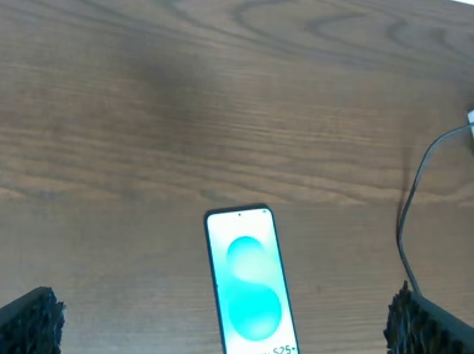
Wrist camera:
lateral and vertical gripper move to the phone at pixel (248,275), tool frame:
Right by 2.0 cm, down by 20.1 cm.
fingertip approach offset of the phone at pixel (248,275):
24.4 cm.
